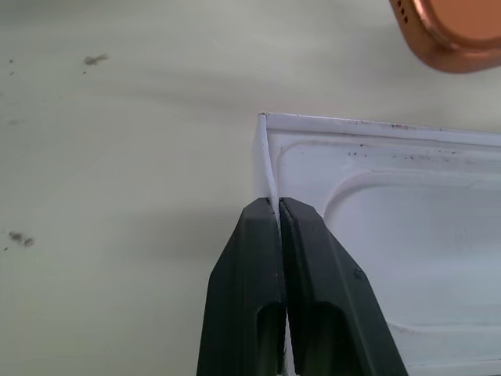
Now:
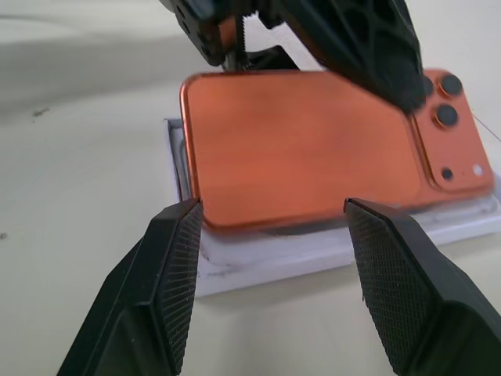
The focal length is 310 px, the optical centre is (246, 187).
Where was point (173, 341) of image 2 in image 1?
on the gripper
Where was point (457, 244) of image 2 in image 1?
out of view
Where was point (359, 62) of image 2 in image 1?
moved
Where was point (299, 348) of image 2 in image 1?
out of view
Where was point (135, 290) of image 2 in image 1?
on the gripper
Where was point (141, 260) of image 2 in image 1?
on the gripper
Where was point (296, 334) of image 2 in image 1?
out of view
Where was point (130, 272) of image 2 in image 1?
on the gripper
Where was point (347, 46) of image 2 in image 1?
moved
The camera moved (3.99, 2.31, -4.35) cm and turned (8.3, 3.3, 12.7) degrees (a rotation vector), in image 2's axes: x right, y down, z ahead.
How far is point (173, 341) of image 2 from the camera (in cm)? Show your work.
Same point in image 1: it moves with the camera, so can't triangulate
Depth: about 6.6 cm
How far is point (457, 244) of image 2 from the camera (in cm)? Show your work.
Same point in image 1: out of view, so can't triangulate
Depth: about 16.2 cm
